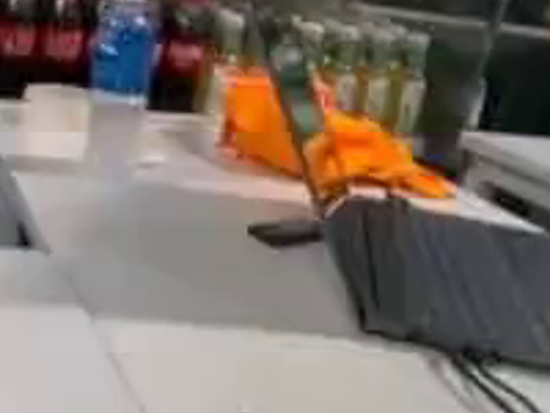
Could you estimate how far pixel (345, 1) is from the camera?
191.8 centimetres
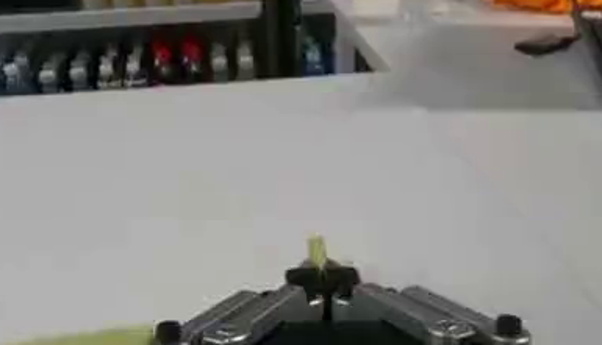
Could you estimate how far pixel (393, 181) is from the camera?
43.6 centimetres
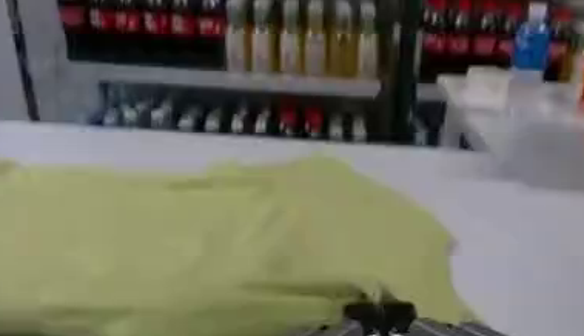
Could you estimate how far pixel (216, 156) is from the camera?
70.1 centimetres
